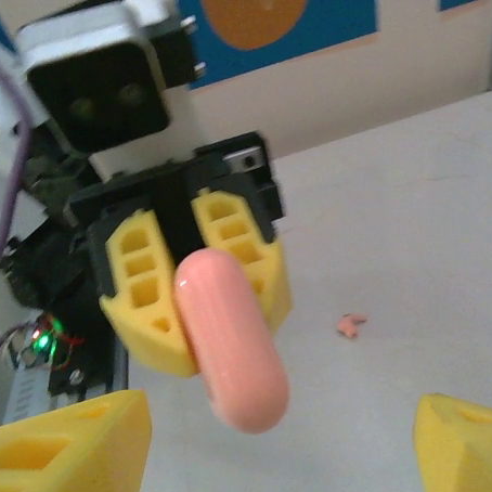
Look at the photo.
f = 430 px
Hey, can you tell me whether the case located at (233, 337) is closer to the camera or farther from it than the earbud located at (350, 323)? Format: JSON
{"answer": "closer"}
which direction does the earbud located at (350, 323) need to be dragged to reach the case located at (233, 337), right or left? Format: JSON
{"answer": "left"}
